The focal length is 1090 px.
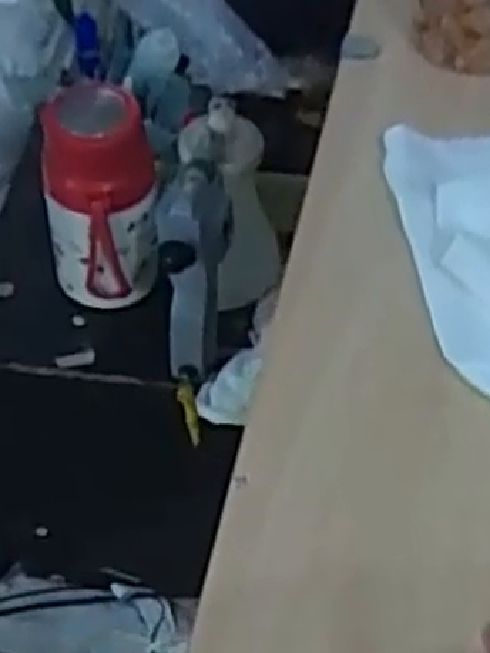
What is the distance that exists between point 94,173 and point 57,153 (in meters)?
0.034

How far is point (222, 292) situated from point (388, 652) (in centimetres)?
60.7

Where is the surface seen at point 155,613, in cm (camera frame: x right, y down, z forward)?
(-11.1, 35.7, 133.1)

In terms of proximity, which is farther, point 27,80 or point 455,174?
point 27,80

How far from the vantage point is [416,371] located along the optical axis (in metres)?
0.569

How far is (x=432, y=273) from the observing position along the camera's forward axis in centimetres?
60.1

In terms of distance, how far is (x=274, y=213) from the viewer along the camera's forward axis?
110.5 cm

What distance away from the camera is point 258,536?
50.6 cm

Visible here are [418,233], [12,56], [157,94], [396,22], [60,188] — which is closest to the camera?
[418,233]

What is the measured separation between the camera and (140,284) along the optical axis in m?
1.048

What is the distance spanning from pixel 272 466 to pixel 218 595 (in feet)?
0.243

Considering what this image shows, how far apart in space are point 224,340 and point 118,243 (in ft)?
0.437

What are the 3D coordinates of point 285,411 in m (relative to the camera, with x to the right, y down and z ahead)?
(0.021, 0.043, 0.559)

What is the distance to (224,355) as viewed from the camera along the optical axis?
3.311ft

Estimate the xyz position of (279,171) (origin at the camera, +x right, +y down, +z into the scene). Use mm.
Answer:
(33, -143, 1074)

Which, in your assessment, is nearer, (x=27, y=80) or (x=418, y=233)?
(x=418, y=233)

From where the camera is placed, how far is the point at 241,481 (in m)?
0.535

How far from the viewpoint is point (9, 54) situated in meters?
1.472

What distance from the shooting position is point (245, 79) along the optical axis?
107.5cm

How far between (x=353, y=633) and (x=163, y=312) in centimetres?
57.7

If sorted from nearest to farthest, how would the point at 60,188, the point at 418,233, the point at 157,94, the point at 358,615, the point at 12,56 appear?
the point at 358,615
the point at 418,233
the point at 60,188
the point at 157,94
the point at 12,56

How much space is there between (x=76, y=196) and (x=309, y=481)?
0.510 meters

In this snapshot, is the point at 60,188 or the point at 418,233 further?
the point at 60,188
